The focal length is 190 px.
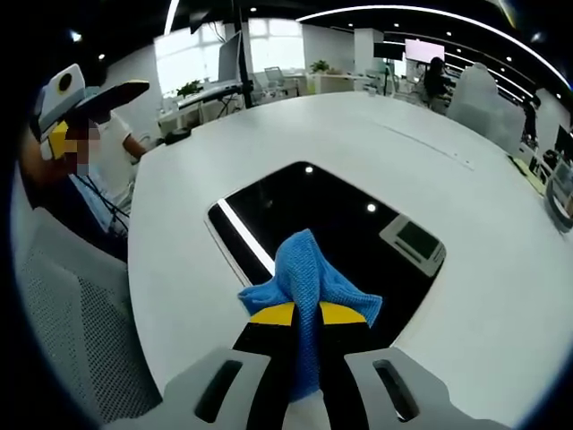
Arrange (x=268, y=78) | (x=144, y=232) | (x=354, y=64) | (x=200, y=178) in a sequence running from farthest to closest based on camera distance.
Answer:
(x=354, y=64) > (x=268, y=78) > (x=200, y=178) > (x=144, y=232)

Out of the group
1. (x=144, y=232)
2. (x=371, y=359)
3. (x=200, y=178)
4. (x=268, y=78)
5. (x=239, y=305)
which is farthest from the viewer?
(x=268, y=78)

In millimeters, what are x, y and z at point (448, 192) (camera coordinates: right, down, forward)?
(229, -42, 214)

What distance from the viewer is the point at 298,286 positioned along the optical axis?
11.2cm

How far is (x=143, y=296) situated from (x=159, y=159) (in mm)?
400

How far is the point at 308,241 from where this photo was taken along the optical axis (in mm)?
136

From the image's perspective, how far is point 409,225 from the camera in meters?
0.173

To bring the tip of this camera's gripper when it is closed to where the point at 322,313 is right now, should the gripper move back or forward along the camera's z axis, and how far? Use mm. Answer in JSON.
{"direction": "back", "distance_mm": 38}

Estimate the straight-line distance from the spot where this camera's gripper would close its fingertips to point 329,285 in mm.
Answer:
19

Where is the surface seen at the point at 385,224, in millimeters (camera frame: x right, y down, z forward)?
(90, 5, 177)

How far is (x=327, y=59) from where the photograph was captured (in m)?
3.961

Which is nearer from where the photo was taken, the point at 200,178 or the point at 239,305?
the point at 239,305

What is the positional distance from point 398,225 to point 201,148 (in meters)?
0.424

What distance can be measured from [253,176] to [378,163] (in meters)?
0.192

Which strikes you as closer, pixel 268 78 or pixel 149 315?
pixel 149 315

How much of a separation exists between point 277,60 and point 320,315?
17.246ft

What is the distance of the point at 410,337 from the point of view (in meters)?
0.103

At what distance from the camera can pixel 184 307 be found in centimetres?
13.3

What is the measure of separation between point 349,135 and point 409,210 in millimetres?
229

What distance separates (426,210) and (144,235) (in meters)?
0.371

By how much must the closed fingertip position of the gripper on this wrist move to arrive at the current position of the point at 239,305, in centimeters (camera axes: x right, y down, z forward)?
(-5.7, 1.4, 0.8)

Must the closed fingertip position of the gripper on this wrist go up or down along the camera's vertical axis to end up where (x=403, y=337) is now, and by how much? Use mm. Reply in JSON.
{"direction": "down", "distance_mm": 32}

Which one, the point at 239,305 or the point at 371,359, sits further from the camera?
the point at 239,305

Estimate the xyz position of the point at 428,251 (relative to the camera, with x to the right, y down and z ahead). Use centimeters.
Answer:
(12.7, 3.0, 14.9)

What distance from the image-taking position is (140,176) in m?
0.342

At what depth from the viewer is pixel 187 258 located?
17.0 cm

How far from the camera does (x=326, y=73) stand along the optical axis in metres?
3.040
